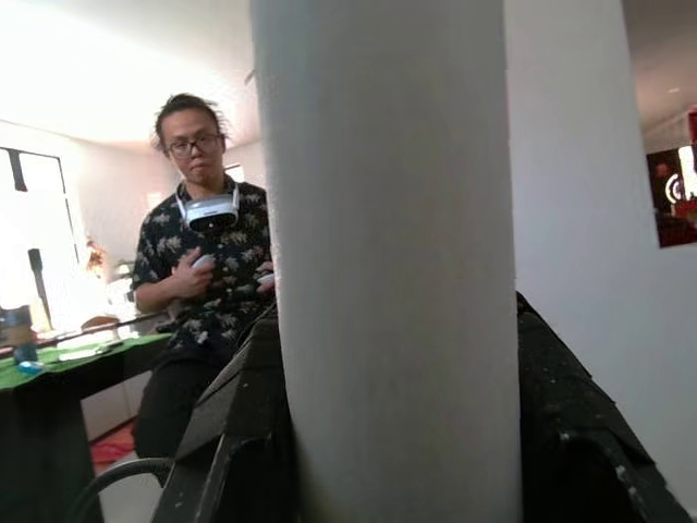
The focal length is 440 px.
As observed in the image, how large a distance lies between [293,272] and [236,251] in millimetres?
1281

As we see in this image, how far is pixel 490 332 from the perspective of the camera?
59 millimetres

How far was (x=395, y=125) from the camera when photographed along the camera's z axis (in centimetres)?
6.0

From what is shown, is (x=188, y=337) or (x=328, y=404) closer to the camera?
(x=328, y=404)

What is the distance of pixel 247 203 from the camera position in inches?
52.00

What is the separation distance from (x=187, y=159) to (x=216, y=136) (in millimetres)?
107

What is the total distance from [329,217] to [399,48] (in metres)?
0.026

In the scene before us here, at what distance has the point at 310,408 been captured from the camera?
6.0 centimetres

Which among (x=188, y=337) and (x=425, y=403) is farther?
(x=188, y=337)

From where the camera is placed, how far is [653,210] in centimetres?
105.7

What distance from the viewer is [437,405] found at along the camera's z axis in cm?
5.7

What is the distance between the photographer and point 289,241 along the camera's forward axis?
0.060 meters

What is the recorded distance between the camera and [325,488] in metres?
0.061

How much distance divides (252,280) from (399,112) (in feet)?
4.189

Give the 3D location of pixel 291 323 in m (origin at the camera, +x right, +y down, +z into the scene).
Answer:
(-0.008, 0.009, 0.062)

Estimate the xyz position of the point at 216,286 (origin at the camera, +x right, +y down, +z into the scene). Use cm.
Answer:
(-38.4, 7.9, 127.5)

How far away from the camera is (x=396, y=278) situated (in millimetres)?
57

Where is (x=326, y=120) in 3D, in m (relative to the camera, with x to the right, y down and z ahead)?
(-0.003, -0.019, 0.061)
